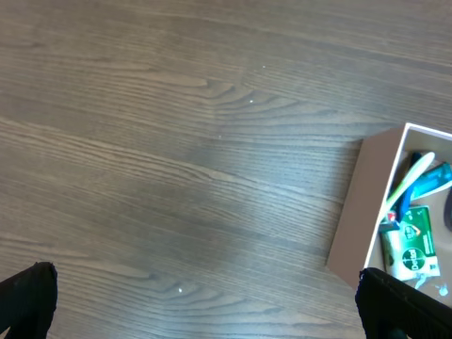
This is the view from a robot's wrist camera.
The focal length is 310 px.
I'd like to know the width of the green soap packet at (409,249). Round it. Around 6 cm across.
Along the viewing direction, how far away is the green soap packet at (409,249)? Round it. About 38 cm from the camera.
